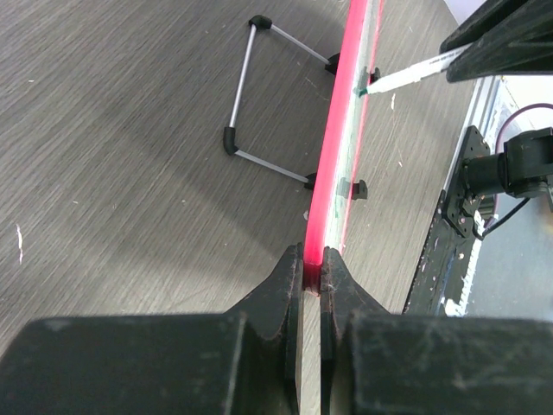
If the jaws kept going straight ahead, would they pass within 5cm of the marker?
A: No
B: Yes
A
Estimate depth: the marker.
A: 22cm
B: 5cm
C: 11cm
A
